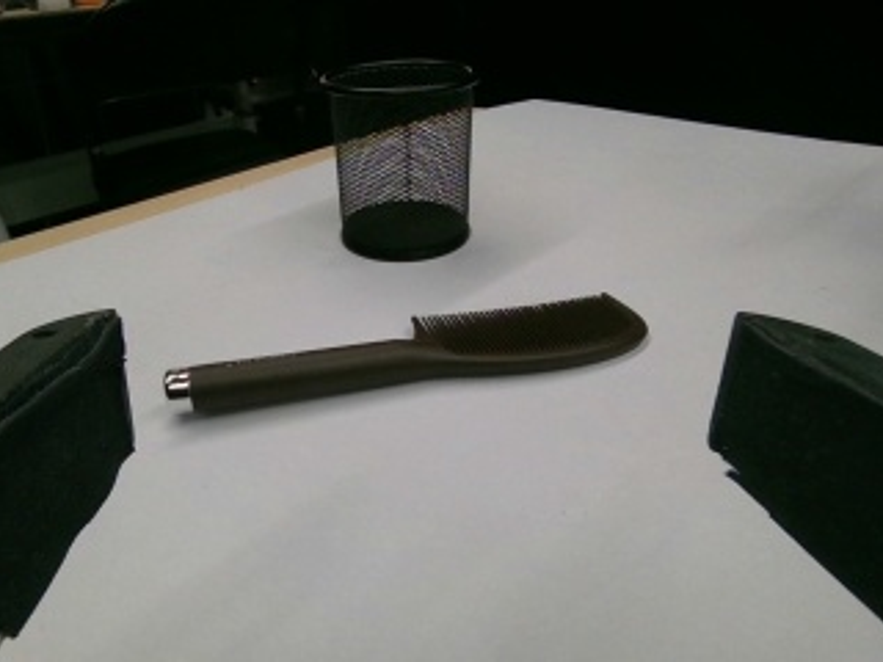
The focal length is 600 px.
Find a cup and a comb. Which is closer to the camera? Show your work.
Cup: at (401, 155), depth ≈ 32.2 cm
Comb: at (415, 357), depth ≈ 25.2 cm
Depths: 25.2 < 32.2
Answer: comb
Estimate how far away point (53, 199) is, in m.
1.51
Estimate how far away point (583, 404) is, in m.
0.24
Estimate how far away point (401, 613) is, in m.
0.16
